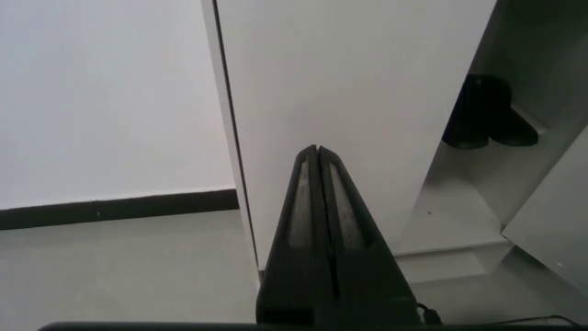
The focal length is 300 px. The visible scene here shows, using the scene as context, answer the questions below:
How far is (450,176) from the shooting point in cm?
73.2

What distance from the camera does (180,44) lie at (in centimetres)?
54.7

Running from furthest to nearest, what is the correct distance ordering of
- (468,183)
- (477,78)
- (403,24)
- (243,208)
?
(468,183)
(477,78)
(243,208)
(403,24)

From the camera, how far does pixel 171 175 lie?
749 mm

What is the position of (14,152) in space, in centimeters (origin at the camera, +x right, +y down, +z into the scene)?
(-61.5, -4.0, 65.3)

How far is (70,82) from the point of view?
56.8cm

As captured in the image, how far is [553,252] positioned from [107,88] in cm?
89.5

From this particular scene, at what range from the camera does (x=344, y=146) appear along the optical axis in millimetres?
367

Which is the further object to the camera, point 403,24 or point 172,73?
point 172,73

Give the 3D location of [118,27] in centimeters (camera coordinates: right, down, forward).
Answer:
(-30.5, -25.0, 51.6)

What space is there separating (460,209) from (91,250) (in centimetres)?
89.8

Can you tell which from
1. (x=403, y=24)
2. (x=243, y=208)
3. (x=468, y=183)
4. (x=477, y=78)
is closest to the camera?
(x=403, y=24)

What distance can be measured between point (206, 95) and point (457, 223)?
0.598 m

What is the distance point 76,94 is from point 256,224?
0.462 m

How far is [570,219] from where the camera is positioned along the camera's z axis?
49.6cm

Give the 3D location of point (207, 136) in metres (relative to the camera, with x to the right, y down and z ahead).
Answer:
(-0.197, -0.078, 0.687)

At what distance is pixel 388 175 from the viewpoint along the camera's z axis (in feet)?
1.358

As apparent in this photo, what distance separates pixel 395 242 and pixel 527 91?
1.208 feet

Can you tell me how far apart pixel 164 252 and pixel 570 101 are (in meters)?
0.871

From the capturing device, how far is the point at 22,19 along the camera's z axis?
0.494 meters

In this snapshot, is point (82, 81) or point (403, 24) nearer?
point (403, 24)

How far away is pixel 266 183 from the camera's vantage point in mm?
388

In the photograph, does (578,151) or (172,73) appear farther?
(172,73)
